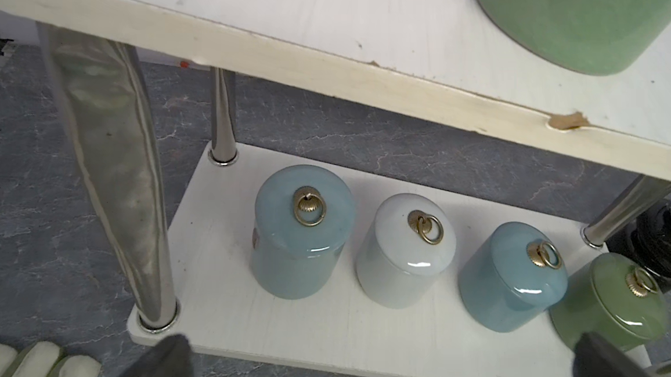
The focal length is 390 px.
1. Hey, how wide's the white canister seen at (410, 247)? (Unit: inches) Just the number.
2.7
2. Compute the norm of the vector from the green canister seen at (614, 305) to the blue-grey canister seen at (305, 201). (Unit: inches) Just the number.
11.3
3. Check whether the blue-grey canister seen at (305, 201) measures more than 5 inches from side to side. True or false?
False
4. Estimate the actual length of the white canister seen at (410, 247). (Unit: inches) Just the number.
3.9
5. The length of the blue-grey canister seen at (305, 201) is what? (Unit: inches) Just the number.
4.3
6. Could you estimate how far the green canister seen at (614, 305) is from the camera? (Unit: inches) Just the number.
13.7
